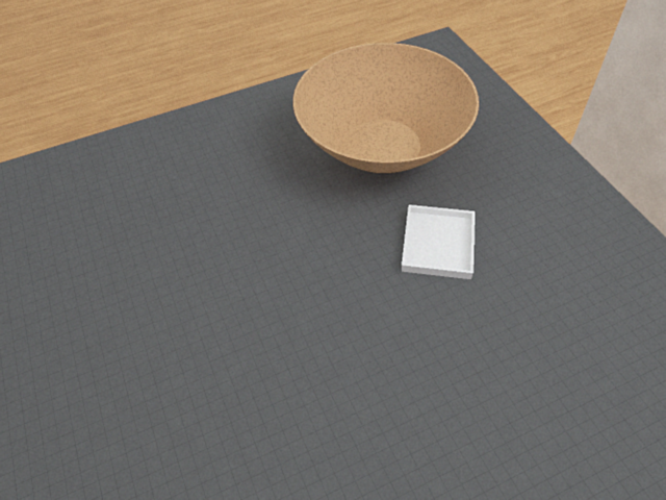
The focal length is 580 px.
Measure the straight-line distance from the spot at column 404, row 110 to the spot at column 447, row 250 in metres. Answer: Roughly 0.183 m.
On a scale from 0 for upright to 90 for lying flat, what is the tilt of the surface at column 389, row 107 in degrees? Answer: Roughly 44 degrees.
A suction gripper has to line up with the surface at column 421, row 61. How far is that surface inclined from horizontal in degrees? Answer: Roughly 60 degrees.
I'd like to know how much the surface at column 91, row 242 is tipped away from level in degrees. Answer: Roughly 0 degrees.
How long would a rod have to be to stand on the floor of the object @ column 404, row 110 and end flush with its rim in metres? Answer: Roughly 0.061 m.
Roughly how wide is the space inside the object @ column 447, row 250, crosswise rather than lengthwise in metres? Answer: Roughly 0.057 m.
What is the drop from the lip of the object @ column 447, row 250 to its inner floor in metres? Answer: Roughly 0.008 m.
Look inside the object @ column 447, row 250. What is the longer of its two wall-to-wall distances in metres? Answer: Roughly 0.066 m.
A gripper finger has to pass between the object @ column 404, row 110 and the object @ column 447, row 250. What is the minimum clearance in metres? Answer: Roughly 0.033 m.
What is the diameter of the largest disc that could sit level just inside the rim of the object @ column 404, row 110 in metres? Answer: Roughly 0.173 m.
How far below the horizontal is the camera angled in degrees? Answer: Roughly 53 degrees.
